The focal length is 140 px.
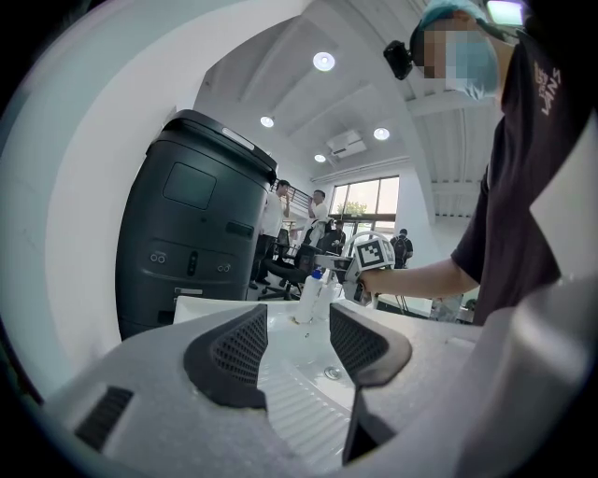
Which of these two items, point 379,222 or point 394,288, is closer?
point 394,288

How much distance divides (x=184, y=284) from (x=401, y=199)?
5.616 meters

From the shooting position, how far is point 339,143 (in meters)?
4.810

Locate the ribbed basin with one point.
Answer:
[290,400]

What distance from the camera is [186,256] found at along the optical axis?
398 millimetres

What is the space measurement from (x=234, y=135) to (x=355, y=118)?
5.159m

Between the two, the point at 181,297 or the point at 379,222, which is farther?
the point at 379,222

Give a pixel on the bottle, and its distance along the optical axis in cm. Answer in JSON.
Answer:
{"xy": [311, 293], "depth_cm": 40.3}

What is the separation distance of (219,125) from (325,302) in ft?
2.298

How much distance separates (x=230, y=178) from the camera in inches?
18.69

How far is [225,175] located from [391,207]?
5.675 metres

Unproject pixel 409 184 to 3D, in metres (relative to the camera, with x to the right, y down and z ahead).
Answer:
(3.747, -1.776, 3.916)

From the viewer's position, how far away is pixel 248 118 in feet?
14.181

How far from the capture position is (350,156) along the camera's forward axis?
555.3cm

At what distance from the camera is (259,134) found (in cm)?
485.7

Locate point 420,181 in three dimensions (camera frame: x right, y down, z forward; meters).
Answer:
(2.217, -1.013, 2.029)

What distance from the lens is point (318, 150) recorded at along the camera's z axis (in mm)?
5719

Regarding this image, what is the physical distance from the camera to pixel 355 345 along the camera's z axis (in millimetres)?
75

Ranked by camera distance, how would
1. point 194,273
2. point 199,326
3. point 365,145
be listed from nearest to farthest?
point 199,326 → point 194,273 → point 365,145
